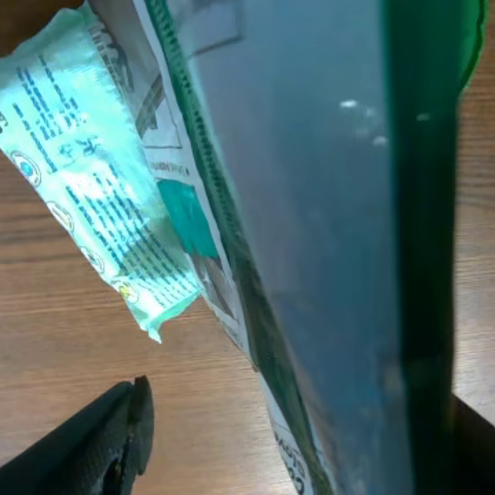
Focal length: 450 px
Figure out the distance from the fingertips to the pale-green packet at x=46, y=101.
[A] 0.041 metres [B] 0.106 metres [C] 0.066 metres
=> [B]
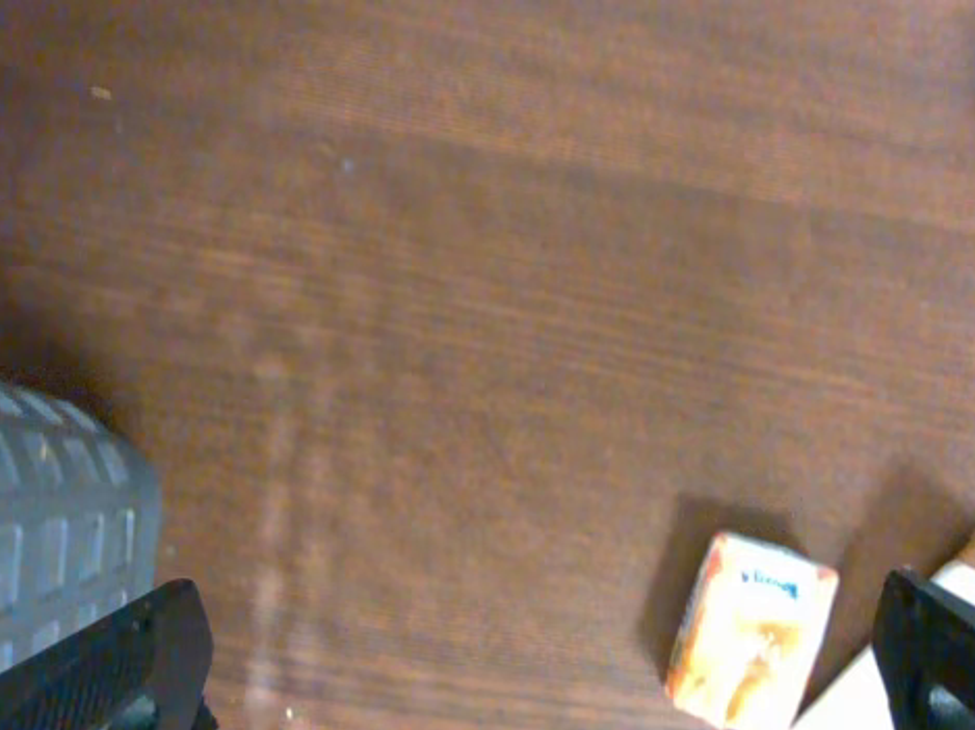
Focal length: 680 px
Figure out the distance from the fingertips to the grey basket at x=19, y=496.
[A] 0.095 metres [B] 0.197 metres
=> [B]
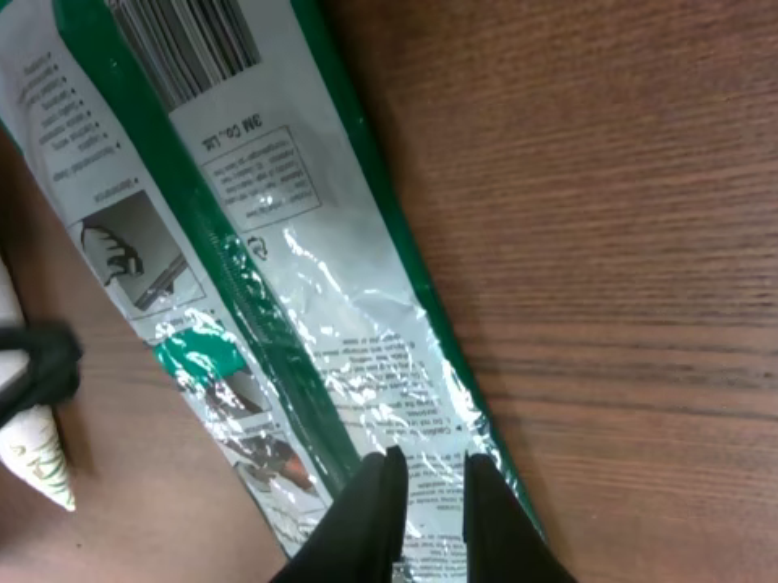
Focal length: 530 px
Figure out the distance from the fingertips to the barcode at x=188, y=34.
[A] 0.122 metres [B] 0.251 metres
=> [A]
